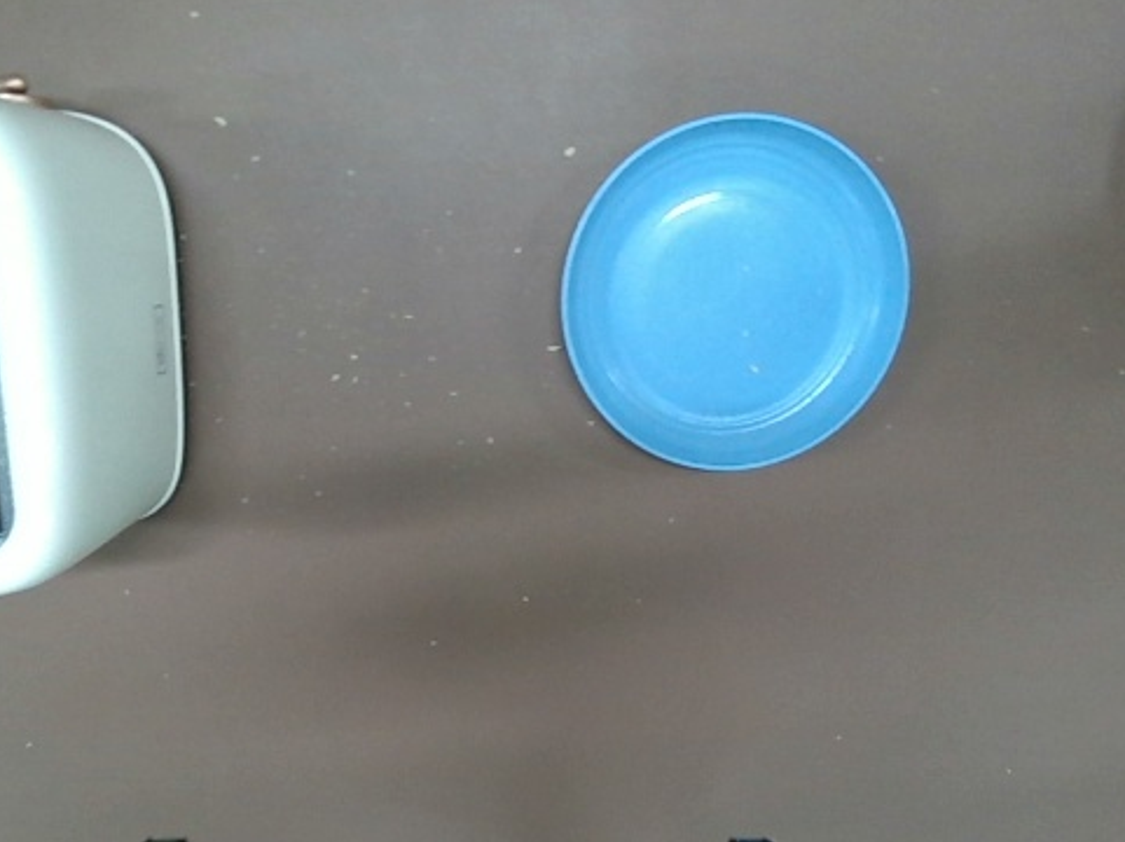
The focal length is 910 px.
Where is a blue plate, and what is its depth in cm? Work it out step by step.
Pixel: (737, 258)
Edges: (736, 115), (736, 468)
Apparent size = 468 - 115 = 353 px
Physical size ~ 19.9 cm
Depth = focal length * physical size / apparent size = 910 * 19.9 / 353 = 51.3 cm
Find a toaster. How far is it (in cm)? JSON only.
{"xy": [5, 223], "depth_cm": 36.6}
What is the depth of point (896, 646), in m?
0.608
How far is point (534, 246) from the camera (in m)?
0.529
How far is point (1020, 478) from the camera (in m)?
0.575
